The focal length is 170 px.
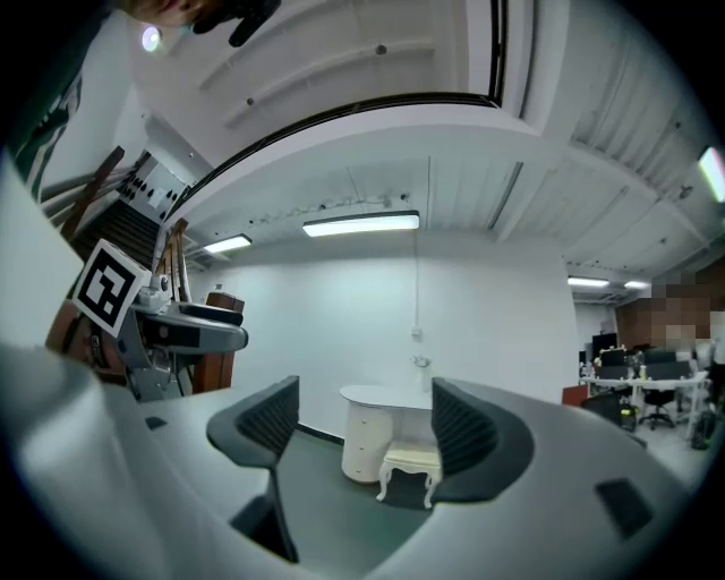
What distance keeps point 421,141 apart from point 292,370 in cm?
250.0

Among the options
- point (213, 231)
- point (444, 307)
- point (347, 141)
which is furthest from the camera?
point (213, 231)

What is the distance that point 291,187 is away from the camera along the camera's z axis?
61.25 inches

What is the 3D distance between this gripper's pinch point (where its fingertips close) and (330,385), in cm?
191.4

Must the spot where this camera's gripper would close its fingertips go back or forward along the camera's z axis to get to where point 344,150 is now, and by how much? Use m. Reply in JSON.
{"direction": "forward", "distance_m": 0.872}

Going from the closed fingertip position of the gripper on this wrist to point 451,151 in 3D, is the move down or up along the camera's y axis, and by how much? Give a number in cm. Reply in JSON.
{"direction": "up", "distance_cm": 99.1}

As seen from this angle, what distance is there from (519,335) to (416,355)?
43.77 inches

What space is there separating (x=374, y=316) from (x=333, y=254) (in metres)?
1.010

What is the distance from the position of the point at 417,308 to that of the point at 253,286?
8.110 ft

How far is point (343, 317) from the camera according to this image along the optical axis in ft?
6.280

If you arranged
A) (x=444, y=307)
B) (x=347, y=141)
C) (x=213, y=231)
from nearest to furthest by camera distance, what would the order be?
1. (x=347, y=141)
2. (x=444, y=307)
3. (x=213, y=231)

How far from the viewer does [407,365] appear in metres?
1.588

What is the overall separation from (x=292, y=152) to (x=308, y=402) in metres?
2.390

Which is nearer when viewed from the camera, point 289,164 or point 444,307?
point 289,164

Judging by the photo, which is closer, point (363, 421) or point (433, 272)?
point (363, 421)

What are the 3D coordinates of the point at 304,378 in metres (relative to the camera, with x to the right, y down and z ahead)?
(-0.701, 1.025, 1.802)

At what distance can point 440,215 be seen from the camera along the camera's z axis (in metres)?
1.770

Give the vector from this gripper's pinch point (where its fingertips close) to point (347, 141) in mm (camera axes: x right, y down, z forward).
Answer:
(-107, -1042, 806)

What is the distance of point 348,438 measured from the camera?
3.548ft

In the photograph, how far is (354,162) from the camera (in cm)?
107.2

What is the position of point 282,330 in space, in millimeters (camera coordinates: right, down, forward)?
(-1064, 512, 2071)

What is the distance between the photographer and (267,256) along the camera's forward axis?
2583mm

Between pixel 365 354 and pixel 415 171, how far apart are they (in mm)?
1820

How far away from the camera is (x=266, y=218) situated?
2.023m

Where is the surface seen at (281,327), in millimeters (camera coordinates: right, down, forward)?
(-1088, 486, 2089)

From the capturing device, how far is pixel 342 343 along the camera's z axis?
1824mm

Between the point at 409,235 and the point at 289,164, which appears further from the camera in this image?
the point at 409,235
